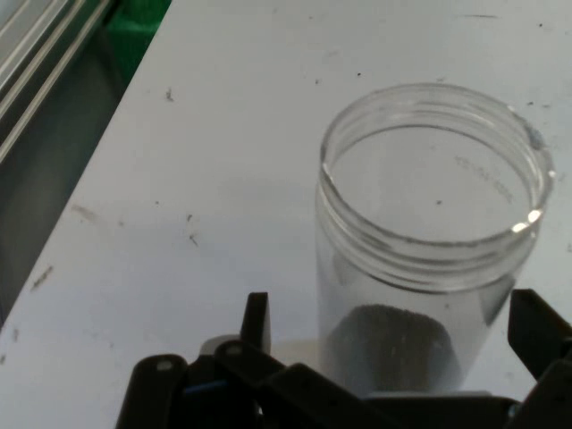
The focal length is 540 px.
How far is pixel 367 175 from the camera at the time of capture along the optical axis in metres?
0.180

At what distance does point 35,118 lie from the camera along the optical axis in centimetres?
54.9

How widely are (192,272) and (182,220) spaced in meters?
0.044

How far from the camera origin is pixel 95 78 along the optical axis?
0.760 metres

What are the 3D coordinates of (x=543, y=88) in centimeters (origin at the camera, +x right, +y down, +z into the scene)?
(20.3, -10.0, 42.9)

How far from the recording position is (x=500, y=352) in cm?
30.0

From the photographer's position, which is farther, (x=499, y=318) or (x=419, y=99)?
(x=499, y=318)

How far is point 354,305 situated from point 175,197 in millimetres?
243

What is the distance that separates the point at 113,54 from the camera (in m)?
0.713

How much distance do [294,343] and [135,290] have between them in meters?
0.106

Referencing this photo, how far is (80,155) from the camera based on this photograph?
2.469ft

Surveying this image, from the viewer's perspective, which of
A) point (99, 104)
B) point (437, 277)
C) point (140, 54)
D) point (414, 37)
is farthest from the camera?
point (99, 104)

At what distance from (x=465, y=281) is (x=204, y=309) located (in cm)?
21.2

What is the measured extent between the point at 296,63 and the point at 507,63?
0.576 feet

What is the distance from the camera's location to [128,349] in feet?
1.033

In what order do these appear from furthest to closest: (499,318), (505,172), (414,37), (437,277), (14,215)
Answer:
(14,215)
(414,37)
(499,318)
(505,172)
(437,277)

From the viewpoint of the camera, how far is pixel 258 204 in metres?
0.377

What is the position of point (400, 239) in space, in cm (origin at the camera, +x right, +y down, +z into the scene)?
(2.8, 0.6, 13.4)

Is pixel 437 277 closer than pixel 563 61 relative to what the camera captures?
Yes

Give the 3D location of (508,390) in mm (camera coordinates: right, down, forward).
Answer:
(117, 92, 287)

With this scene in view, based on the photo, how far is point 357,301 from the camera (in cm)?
16.3

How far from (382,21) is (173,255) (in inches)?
11.91

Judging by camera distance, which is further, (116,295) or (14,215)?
(14,215)
